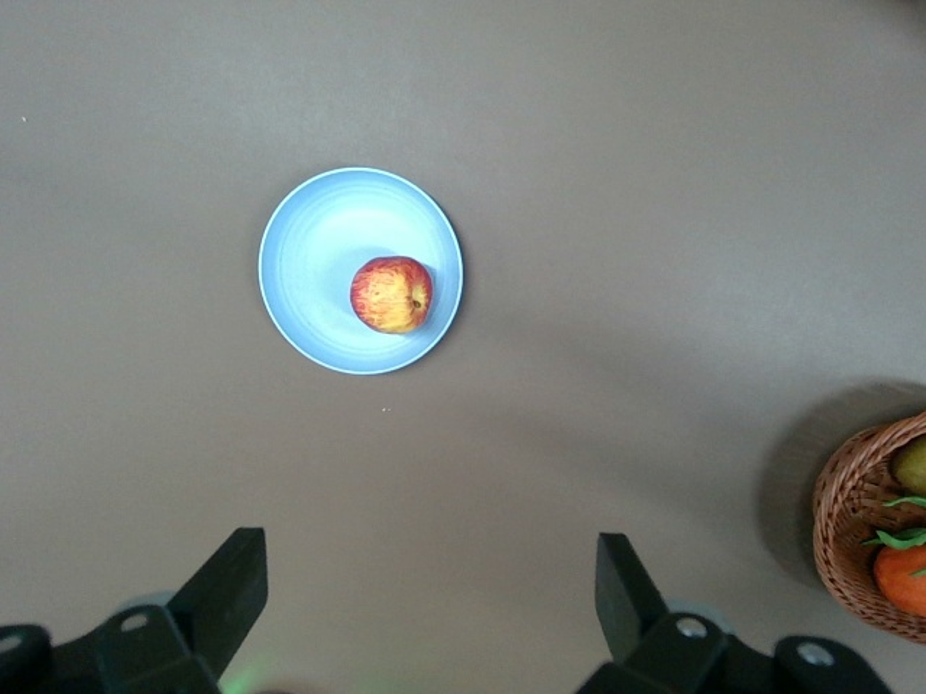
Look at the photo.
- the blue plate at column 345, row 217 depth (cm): 54.9
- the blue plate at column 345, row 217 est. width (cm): 19.9
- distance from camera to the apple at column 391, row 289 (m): 0.495
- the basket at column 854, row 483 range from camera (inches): 20.6
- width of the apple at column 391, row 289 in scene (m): 0.074
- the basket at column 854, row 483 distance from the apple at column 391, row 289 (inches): 18.4
